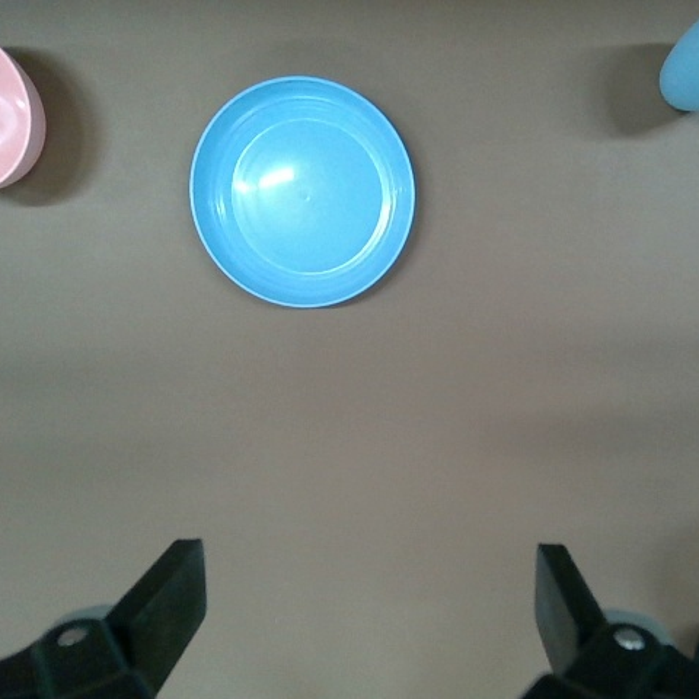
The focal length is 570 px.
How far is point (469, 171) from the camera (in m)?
0.515
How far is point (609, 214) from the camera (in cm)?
52.2
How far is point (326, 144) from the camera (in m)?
0.504
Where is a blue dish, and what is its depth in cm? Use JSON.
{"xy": [303, 188], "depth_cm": 51.2}
